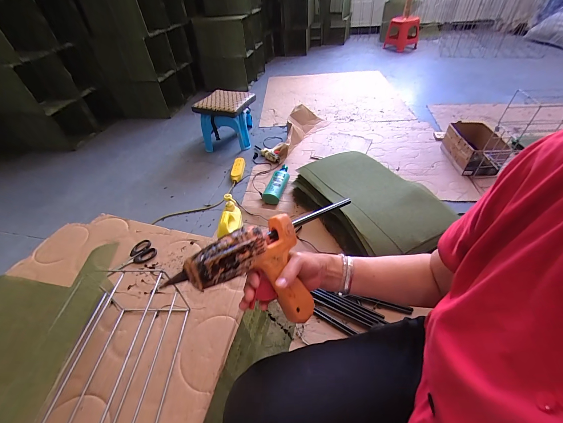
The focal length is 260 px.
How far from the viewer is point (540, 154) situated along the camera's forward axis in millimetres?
219

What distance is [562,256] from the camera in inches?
7.19

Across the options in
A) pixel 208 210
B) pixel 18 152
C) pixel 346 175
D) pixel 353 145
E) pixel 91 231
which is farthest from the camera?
pixel 18 152

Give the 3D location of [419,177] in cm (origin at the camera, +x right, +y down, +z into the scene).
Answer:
(68.9, -16.9, 127.8)

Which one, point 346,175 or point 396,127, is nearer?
point 346,175

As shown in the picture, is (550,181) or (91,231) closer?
(550,181)

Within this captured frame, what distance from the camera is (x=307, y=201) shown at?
3.677ft

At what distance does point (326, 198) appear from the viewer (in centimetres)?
101.6

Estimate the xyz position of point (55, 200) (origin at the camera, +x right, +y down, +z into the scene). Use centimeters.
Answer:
(-116.0, -5.6, 131.0)

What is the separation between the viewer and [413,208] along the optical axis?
88.4 cm

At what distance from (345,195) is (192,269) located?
80.3 cm

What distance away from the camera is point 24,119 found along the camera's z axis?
152.9 centimetres

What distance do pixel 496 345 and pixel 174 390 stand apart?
0.44m

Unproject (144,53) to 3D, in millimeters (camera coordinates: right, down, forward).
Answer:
(-893, -1032, 1666)

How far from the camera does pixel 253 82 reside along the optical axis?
2.36 m

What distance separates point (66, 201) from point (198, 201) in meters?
0.70

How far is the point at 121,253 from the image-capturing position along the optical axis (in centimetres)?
59.8

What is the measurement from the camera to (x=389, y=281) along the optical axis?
412 millimetres

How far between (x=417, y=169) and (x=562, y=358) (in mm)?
1294

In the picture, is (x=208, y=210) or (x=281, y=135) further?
(x=281, y=135)

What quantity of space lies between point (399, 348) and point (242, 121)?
4.569 ft

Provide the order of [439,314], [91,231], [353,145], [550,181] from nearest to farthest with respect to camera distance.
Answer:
[550,181] < [439,314] < [91,231] < [353,145]

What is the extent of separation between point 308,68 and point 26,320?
2729mm
